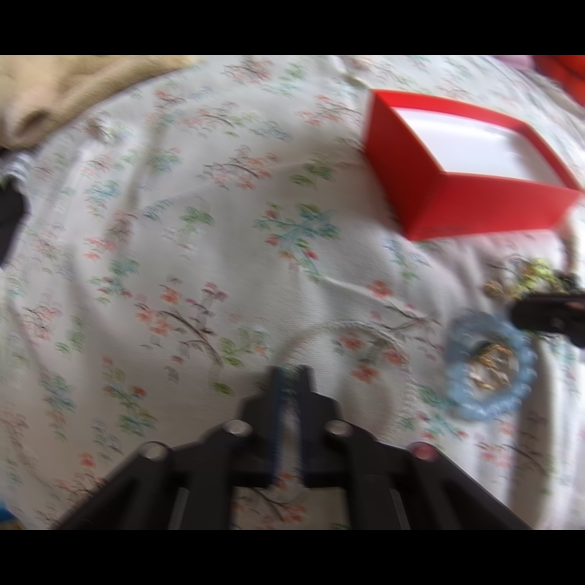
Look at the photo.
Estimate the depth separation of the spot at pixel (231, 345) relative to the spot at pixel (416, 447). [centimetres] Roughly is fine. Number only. 8
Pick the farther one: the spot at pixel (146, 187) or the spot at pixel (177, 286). spot at pixel (146, 187)
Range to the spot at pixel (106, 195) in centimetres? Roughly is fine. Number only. 20
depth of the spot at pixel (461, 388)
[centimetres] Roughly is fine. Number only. 12
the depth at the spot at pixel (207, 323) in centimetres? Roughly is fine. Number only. 14
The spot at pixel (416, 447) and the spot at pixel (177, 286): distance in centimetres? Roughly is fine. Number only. 15
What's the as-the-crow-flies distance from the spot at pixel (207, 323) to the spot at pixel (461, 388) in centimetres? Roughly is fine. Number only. 15
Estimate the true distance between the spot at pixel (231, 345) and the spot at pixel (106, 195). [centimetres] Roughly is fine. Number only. 21
